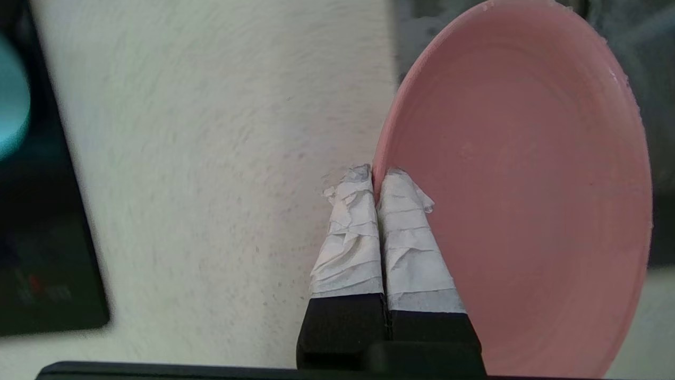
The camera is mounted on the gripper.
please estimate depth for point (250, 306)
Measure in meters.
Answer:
Point (250, 306) sits about 0.320 m away.
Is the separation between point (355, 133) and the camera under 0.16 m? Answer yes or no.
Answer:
No
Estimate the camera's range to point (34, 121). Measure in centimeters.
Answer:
It's 30.2 cm away.
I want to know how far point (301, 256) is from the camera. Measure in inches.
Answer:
Close to 12.3 in.
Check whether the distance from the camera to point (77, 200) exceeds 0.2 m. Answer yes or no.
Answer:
Yes
